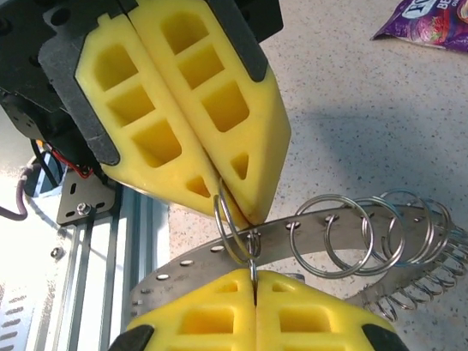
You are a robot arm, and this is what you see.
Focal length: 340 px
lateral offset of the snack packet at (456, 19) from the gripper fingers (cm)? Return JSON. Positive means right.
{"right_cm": 23.1}

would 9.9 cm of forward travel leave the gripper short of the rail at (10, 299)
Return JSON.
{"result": true}

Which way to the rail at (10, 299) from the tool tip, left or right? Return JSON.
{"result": "left"}

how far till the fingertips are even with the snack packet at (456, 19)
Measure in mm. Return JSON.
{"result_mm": 345}

